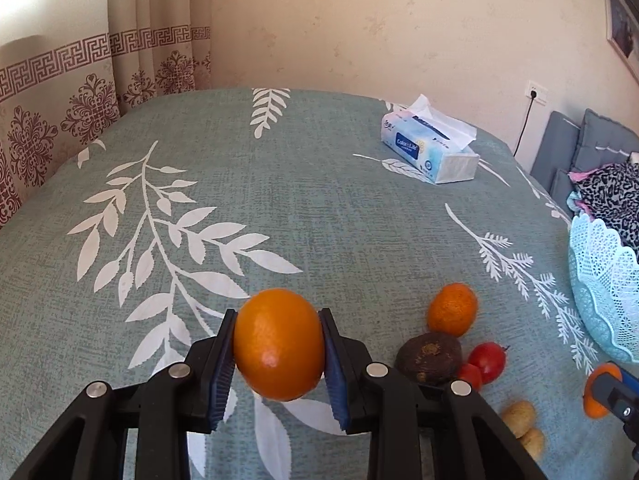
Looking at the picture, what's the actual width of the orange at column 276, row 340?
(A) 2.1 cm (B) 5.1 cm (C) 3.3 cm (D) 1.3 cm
(C)
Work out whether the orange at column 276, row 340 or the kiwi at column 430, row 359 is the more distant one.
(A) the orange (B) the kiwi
(B)
